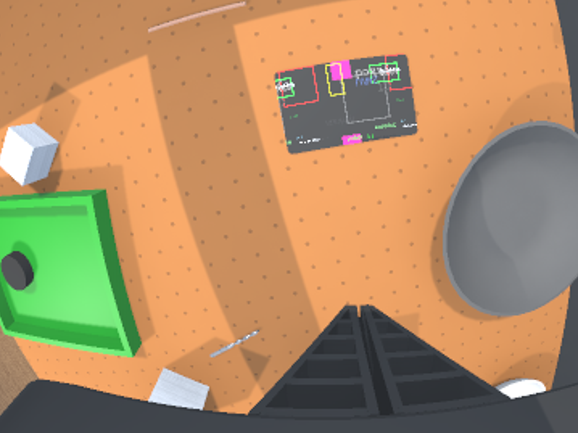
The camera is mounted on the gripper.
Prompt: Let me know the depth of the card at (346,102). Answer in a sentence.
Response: That's 21.1 centimeters.

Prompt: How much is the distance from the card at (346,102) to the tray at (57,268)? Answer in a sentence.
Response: I get 26.9 centimeters.

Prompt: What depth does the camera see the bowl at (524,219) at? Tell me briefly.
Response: 22.4 centimeters from the camera.

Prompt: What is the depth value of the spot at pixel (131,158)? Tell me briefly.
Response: Roughly 23.0 centimeters.

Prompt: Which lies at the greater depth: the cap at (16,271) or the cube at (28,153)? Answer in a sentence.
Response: The cap is more distant.

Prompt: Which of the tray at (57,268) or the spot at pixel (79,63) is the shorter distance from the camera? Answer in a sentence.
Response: Pretty sure it's the spot at pixel (79,63).

